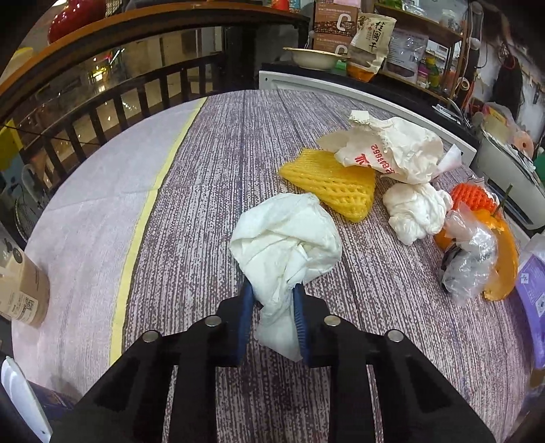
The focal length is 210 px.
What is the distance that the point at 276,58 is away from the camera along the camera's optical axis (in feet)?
2.984

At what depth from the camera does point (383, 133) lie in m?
0.131

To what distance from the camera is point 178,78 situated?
2.926ft

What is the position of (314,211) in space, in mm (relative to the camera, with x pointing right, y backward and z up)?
(25, -125, 11)

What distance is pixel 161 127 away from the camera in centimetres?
29.4

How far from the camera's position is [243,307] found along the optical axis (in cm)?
9.2

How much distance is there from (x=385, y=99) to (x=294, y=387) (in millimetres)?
688

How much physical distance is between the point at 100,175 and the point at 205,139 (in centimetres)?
16.5

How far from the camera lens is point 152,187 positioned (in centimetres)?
19.4

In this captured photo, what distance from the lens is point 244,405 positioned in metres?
0.086

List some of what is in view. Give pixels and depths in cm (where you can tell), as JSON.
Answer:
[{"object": "yellow foam fruit net", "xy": [333, 184]}, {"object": "orange foam net", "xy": [471, 198]}, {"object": "crumpled white tissue", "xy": [289, 238], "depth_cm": 12.1}, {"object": "tablecloth", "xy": [204, 170], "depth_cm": 21.1}, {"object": "smaller white wad", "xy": [415, 211], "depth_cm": 14.2}, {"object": "clear plastic wrapper", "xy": [470, 262]}]

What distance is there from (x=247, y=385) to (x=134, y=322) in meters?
0.087

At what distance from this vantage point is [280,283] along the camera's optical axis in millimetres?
112

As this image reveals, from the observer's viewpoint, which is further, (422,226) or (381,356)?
(422,226)

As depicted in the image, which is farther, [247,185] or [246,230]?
[247,185]

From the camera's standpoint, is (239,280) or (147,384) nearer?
(147,384)

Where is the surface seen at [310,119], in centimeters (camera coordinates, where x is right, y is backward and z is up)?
(6.2, -30.7, 17.9)

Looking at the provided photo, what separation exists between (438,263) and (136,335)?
0.815 ft
